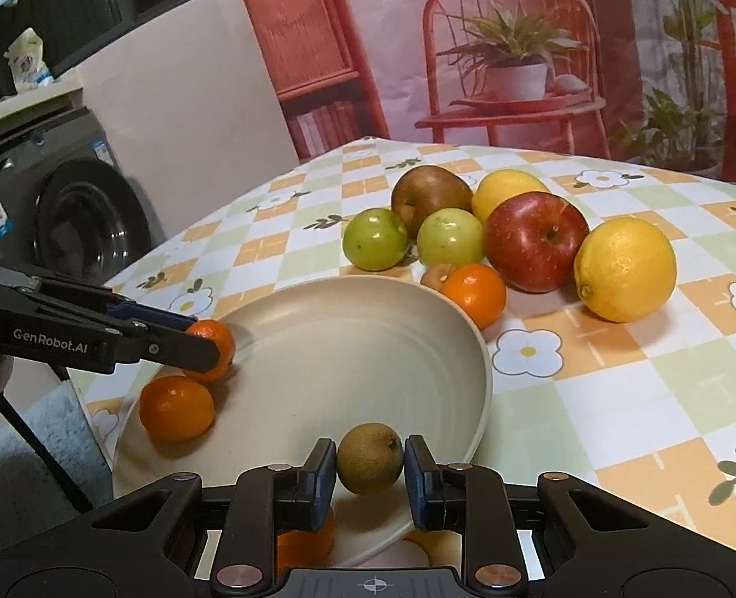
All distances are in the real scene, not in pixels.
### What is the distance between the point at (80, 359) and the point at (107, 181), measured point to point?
124cm.

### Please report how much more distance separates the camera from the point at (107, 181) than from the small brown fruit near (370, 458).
100cm.

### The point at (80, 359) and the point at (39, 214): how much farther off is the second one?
69cm.

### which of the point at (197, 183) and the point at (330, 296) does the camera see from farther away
The point at (197, 183).

